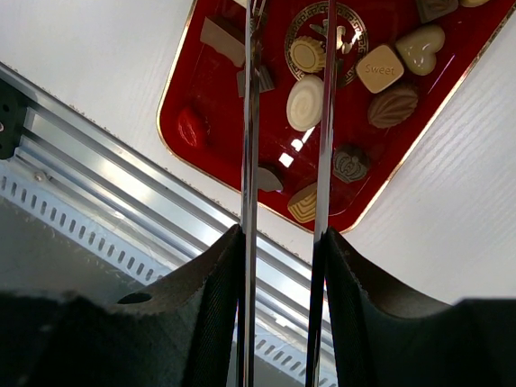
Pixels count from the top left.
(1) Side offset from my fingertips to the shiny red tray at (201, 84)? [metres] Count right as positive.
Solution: -0.062
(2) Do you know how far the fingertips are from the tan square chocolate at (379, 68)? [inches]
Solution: 5.1
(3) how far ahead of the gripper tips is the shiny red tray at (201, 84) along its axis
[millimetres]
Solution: 140
